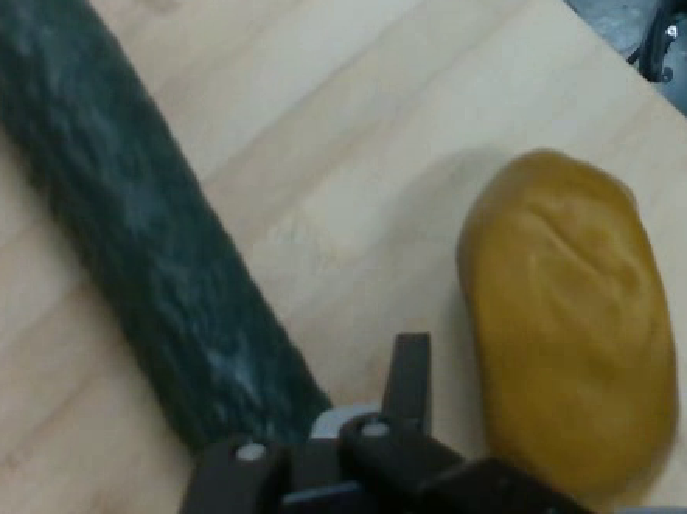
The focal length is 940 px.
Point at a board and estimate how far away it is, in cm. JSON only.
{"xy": [320, 24], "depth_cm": 29.4}
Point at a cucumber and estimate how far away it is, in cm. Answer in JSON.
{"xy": [120, 225], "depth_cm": 23.9}
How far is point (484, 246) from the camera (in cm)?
22.7
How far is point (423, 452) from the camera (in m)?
0.126
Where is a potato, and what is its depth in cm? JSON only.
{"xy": [569, 303], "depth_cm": 21.9}
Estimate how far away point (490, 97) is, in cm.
29.0
